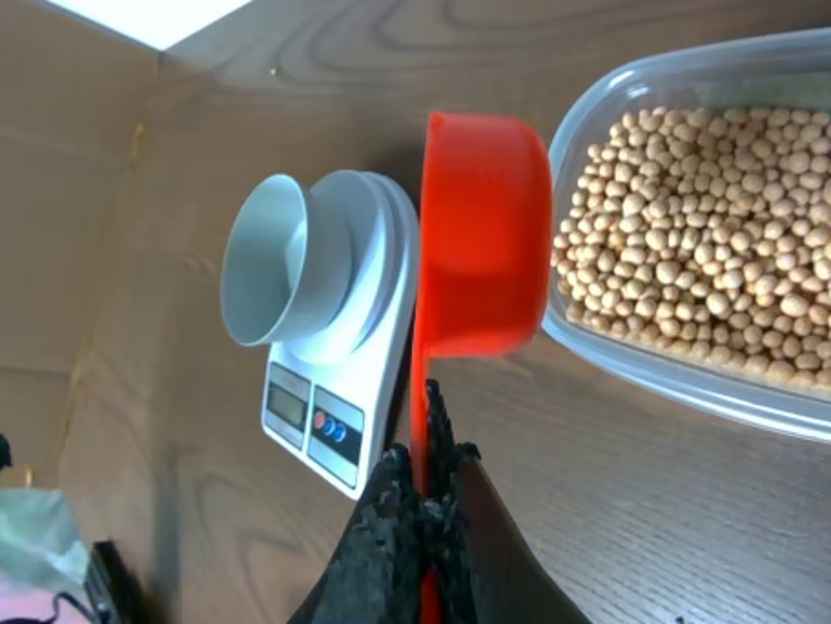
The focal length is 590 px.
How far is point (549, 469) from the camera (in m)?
0.302
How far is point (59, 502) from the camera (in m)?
1.068
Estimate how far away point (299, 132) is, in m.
0.585
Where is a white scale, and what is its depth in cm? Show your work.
Location: (332, 369)
Edges: (310, 467), (377, 176)
Size in pixels = √((377 − 310)² + (467 − 176)²) = 299 px
Physical size ≈ 21.8 cm
Depth = focal length × physical size / size in pixels = 590 × 21.8 / 299 = 43.0 cm
